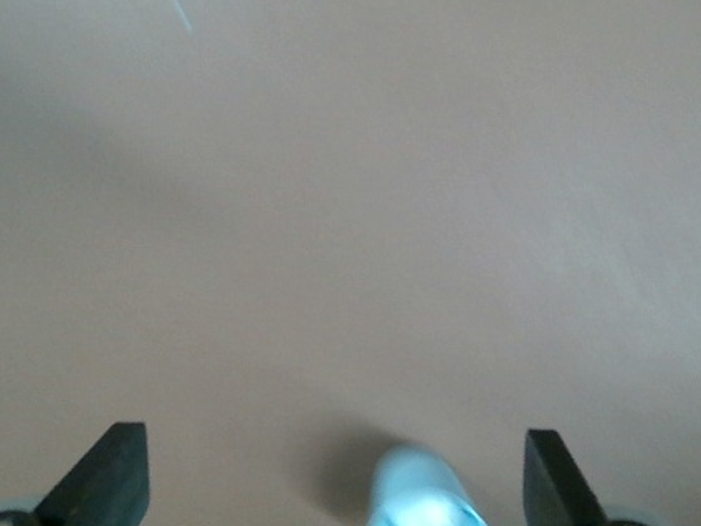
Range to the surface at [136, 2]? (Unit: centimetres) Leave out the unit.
42.7
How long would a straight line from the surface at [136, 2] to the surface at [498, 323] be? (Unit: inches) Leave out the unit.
13.4
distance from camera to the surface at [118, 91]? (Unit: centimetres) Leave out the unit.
43.8
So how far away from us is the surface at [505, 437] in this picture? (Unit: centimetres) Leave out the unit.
49.0
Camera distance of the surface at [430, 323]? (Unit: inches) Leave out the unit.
18.6
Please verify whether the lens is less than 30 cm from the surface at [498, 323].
No.
